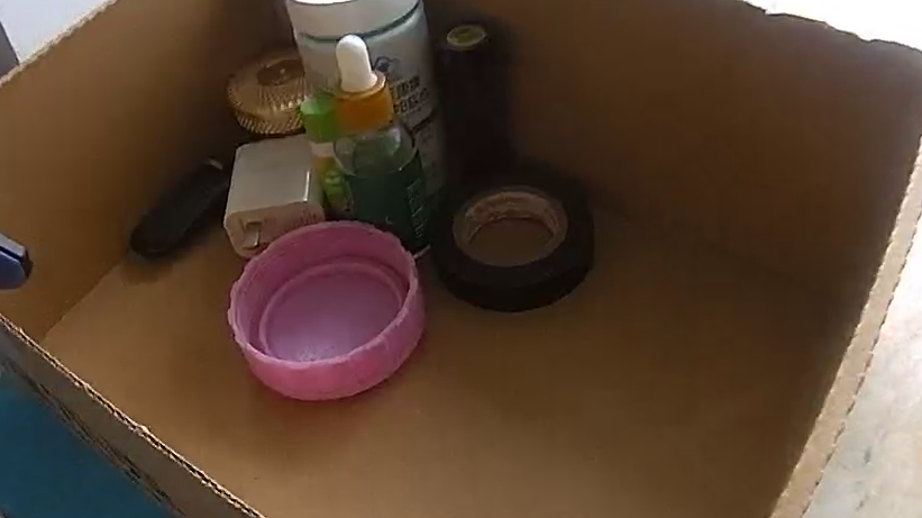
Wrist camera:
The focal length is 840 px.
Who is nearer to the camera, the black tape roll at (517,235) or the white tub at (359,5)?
the white tub

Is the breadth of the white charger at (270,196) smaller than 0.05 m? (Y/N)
Y

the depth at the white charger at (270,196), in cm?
33.3 cm

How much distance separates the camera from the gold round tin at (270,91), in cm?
35.7 cm

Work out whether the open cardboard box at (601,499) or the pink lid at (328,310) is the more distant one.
the pink lid

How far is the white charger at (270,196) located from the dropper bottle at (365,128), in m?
0.060 m

